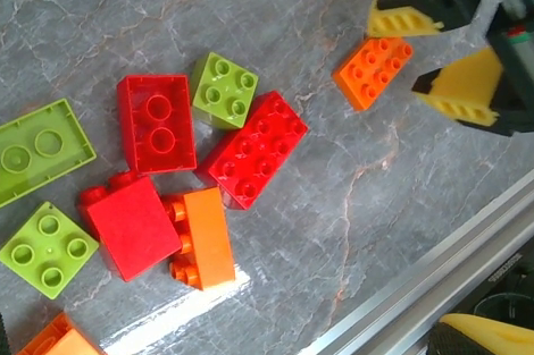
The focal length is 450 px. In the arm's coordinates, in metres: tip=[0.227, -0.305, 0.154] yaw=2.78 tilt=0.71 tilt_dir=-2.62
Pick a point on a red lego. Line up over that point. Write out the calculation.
Red lego: pixel (155, 106)
Where the gripper would land: (91, 265)
Error right in the picture ≈ 0.032 m
Error up in the picture ≈ 0.076 m
Picture right, in the arm's axes = (cos(yaw), sin(yaw)) = (cos(2.78), sin(2.78)) = (-0.935, 0.354)
Picture up, in the arm's axes = (-sin(yaw), cos(yaw)) = (-0.354, -0.935)
Move = error right · picture right + error up · picture up = 0.032 · (-0.935, 0.354) + 0.076 · (-0.354, -0.935) = (-0.057, -0.060) m
New position = tip + move = (0.227, -0.305) + (-0.057, -0.060) = (0.170, -0.365) m
Length of the move = √((-0.057)² + (-0.060)²) = 0.083 m
Already lined up (within 0.02 m)? 0.083 ≥ 0.02, so no
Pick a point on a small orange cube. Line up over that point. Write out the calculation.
Small orange cube: pixel (365, 76)
Where the gripper would land: (91, 265)
Error right in the picture ≈ 0.179 m
Error up in the picture ≈ 0.109 m
Picture right, in the arm's axes = (cos(yaw), sin(yaw)) = (cos(2.78), sin(2.78)) = (-0.935, 0.354)
Picture up, in the arm's axes = (-sin(yaw), cos(yaw)) = (-0.354, -0.935)
Move = error right · picture right + error up · picture up = 0.179 · (-0.935, 0.354) + 0.109 · (-0.354, -0.935) = (-0.206, -0.039) m
New position = tip + move = (0.227, -0.305) + (-0.206, -0.039) = (0.021, -0.344) m
Length of the move = √((-0.206)² + (-0.039)²) = 0.210 m
Already lined up (within 0.02 m)? 0.210 ≥ 0.02, so no
